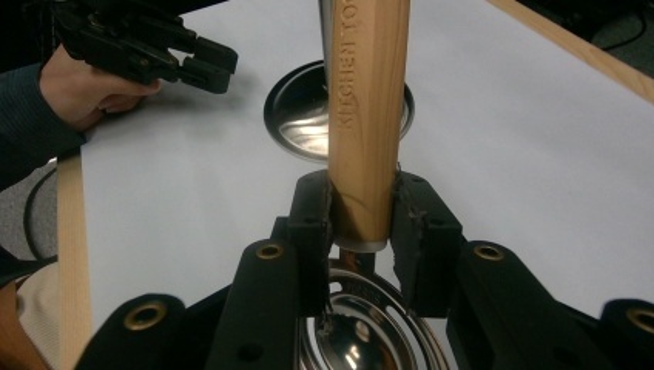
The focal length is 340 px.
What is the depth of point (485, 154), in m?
0.288
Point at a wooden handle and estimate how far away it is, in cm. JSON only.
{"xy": [370, 20], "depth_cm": 8.7}
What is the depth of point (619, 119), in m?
0.298
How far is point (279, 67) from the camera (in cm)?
37.8
